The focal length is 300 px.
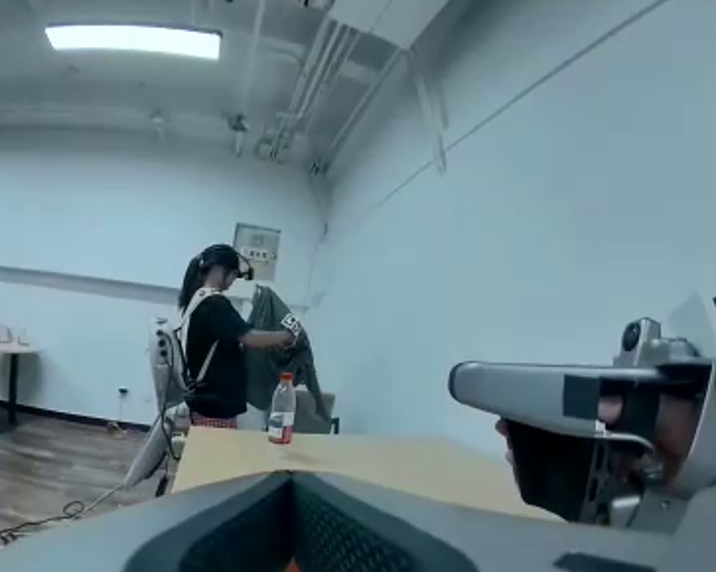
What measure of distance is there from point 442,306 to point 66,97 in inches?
143.74

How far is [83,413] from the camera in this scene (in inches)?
74.79

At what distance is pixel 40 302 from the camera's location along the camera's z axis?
1.831 m

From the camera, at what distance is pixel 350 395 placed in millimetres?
2034

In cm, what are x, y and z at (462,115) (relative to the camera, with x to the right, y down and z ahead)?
(58.0, -90.9, 153.3)

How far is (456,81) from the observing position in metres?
1.609

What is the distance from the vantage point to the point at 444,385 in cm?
132.3

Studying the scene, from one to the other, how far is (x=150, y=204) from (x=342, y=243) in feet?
6.256

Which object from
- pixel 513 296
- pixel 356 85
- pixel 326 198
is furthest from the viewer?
pixel 326 198

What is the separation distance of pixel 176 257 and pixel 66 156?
1.662 metres

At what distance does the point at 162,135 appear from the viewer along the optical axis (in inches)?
93.27

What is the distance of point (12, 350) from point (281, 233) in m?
2.673

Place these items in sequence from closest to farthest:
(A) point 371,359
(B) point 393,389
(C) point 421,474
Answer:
(C) point 421,474 < (B) point 393,389 < (A) point 371,359

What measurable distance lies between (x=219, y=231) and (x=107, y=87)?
6.077 ft

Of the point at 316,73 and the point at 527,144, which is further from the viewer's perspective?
the point at 316,73

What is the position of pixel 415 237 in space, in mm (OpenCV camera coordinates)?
(329, -277, 1748)

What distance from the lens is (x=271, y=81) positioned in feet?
7.674

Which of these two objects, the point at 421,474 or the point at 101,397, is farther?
the point at 101,397

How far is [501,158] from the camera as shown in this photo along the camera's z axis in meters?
1.267

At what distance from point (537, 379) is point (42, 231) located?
3571mm

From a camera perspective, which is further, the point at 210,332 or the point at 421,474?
the point at 210,332

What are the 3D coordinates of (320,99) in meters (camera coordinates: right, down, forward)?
(-0.259, -1.603, 2.387)

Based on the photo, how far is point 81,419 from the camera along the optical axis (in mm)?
1878
